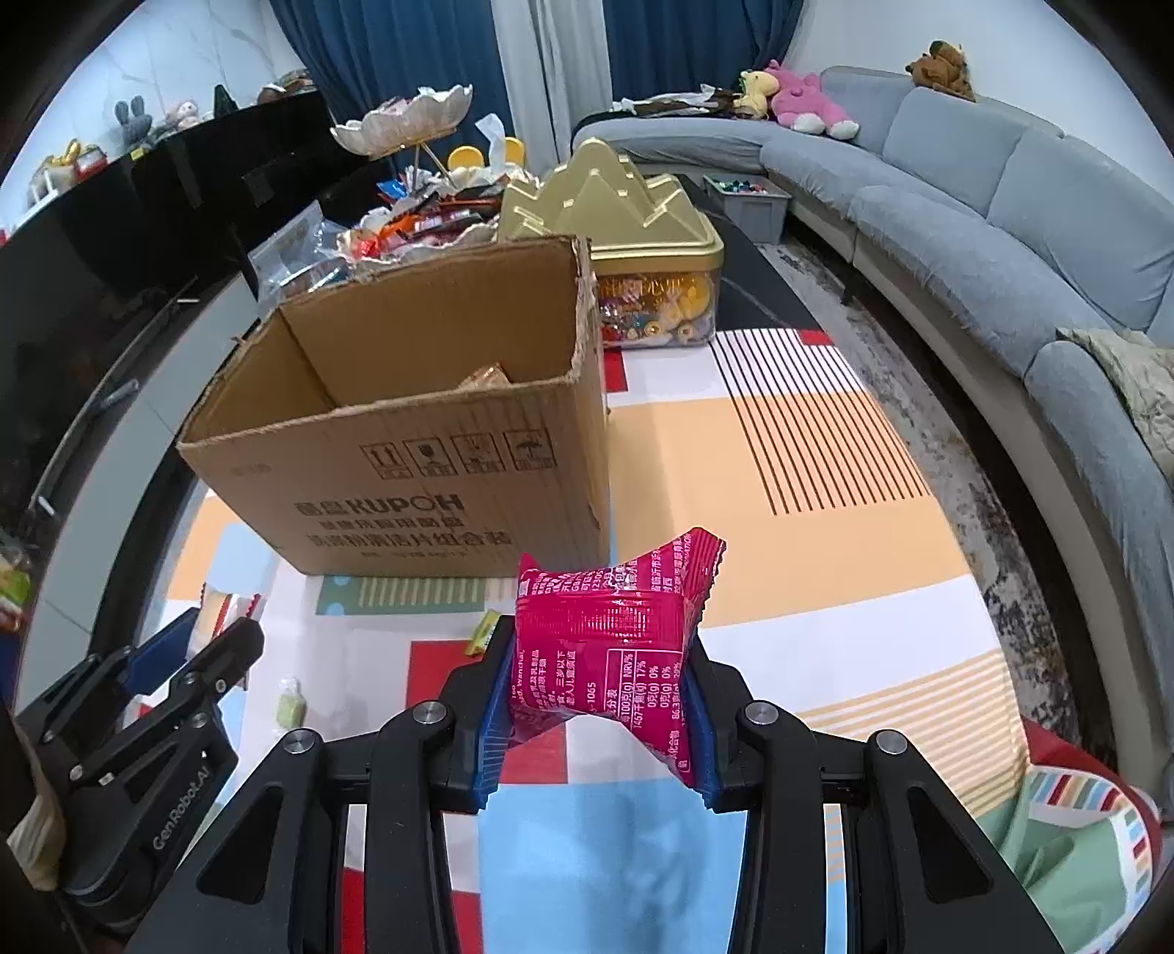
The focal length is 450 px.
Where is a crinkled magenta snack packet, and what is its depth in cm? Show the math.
Position in the image: (601, 641)
Edges: (515, 631), (684, 655)
Size in pixels = sqrt((684 - 515)^2 + (655 - 631)^2) = 171 px
Physical size: about 3.9 cm
Depth = focal length * physical size / size in pixels = 450 * 3.9 / 171 = 10.3 cm
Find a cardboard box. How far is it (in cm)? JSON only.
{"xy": [336, 432], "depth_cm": 16.4}
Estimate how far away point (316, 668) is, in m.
0.25
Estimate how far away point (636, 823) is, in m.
0.19
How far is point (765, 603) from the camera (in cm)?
25.0
